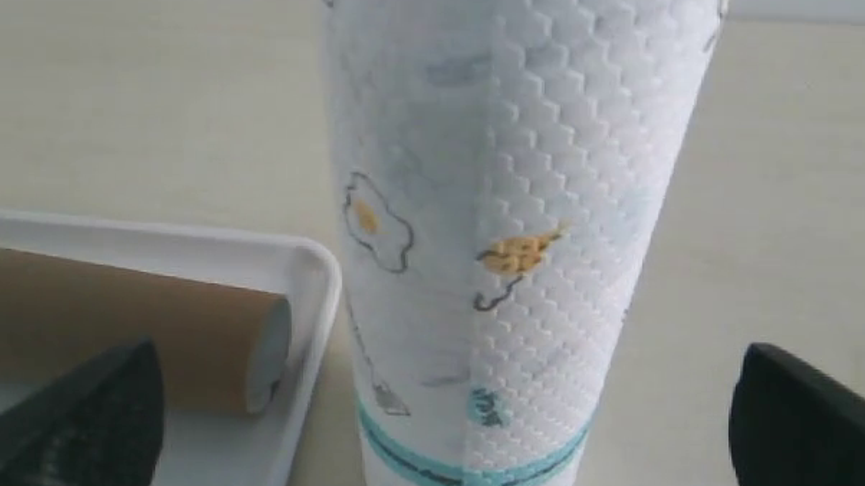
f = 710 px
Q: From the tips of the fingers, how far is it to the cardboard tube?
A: 18.3 cm.
